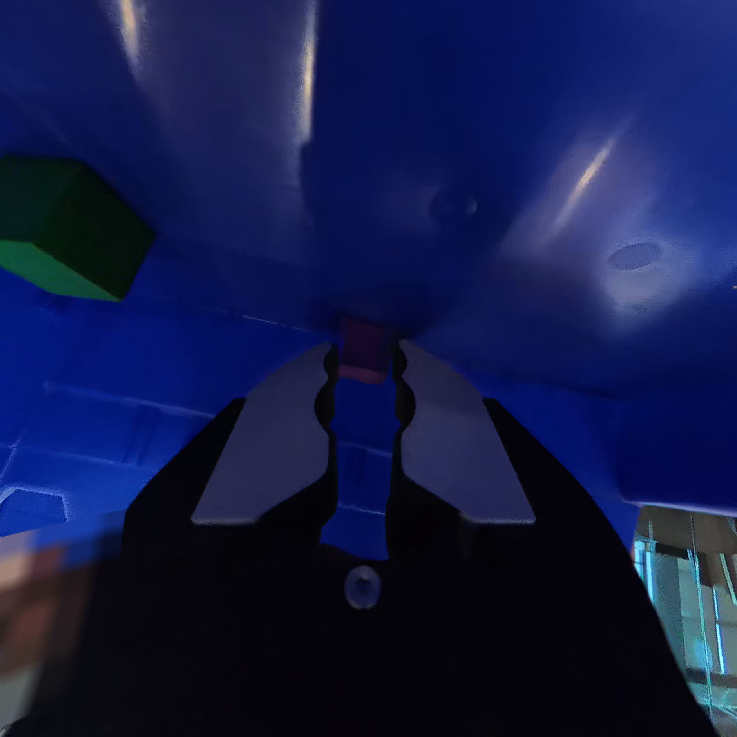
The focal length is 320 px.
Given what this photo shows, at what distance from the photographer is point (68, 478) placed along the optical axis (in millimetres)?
128

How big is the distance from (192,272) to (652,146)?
132 millimetres

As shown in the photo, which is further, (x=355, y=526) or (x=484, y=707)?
(x=355, y=526)

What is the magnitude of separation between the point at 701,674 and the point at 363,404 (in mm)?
4948

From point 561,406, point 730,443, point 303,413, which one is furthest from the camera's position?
point 561,406

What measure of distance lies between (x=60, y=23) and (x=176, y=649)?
0.097 metres

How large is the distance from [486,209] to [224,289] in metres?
0.103

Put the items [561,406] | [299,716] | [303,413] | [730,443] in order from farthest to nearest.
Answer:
[561,406], [730,443], [303,413], [299,716]

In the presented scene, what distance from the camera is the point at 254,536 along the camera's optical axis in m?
0.062

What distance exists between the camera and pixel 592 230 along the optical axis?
69mm

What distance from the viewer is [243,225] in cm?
8.9

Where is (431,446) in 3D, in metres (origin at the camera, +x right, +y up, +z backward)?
(0.015, -0.019, -0.078)

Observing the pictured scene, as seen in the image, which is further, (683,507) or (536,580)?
(683,507)

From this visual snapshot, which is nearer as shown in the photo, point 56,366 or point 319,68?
point 319,68

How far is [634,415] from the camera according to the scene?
0.515 ft

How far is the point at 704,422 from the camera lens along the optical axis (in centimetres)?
12.8

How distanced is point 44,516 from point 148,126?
464 mm

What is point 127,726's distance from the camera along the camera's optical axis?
0.121ft

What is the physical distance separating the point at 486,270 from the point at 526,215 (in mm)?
20

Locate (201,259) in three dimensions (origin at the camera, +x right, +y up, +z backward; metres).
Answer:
(-0.058, 0.038, -0.110)

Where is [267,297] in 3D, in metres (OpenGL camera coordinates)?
(-0.042, 0.029, -0.129)

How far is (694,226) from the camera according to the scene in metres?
0.064

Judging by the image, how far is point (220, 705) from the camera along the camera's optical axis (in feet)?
0.126
